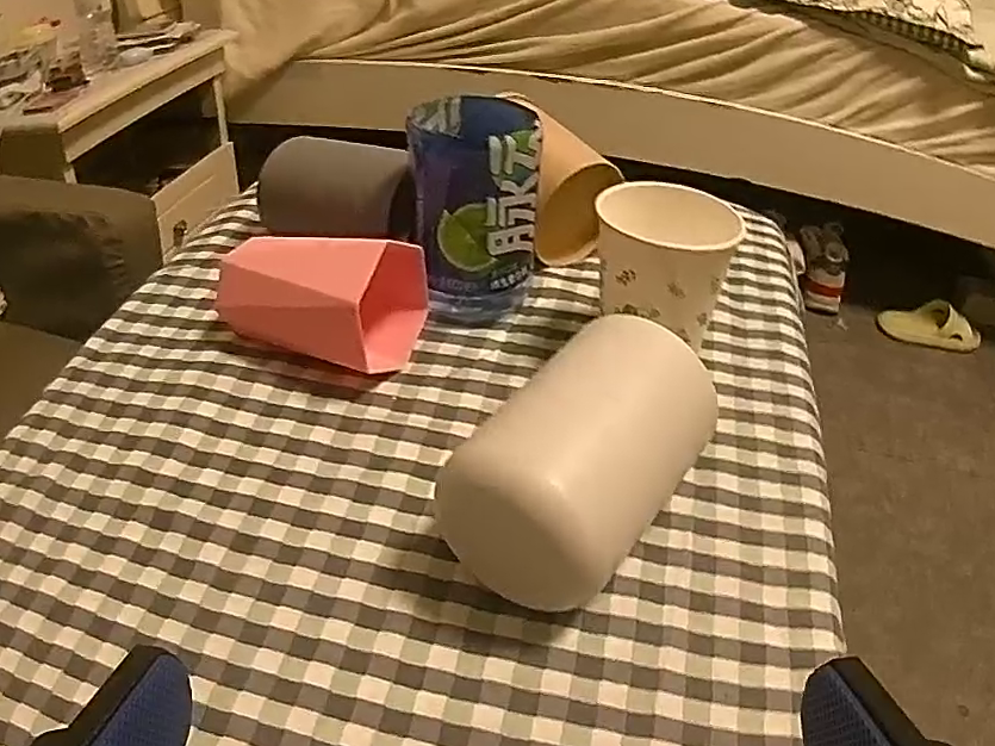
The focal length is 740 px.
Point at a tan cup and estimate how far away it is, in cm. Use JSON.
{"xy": [576, 172], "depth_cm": 39.1}
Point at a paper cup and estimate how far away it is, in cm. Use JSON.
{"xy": [676, 279], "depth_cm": 32.1}
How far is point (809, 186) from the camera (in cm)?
117.5
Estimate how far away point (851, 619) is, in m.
0.864
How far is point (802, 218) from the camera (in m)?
1.397
